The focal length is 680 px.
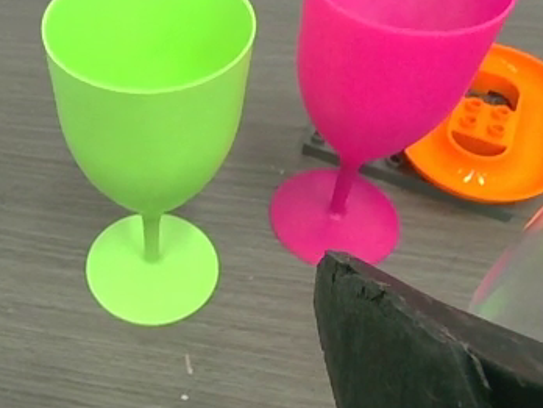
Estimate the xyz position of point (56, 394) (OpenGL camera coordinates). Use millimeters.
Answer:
(-106, -95, -322)

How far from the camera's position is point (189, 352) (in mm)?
348

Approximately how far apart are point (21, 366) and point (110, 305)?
5.6cm

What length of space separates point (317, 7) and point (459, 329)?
0.664 ft

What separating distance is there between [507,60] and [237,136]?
0.188 meters

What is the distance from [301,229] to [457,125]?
11.6cm

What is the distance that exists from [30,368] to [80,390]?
1.14 inches

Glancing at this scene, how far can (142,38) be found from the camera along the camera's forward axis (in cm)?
29.7

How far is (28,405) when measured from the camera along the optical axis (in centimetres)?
31.7

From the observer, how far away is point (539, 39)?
1.803 ft

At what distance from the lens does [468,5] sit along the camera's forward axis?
316 millimetres

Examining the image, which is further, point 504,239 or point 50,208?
point 504,239

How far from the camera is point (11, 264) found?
36.5 cm

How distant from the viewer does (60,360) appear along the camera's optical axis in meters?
0.334

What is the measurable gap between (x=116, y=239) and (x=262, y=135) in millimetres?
129

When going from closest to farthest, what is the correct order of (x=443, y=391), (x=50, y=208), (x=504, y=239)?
(x=443, y=391)
(x=50, y=208)
(x=504, y=239)

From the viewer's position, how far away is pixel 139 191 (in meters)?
0.282

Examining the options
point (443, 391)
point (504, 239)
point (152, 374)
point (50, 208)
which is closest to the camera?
point (443, 391)

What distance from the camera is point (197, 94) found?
9.45 inches

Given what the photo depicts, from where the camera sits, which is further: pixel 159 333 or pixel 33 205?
pixel 33 205

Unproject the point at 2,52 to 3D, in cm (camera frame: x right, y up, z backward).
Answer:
(-20.4, 11.5, -48.1)

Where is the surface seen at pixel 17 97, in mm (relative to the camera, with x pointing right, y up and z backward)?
(-179, 75, -452)

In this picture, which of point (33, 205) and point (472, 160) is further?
point (472, 160)
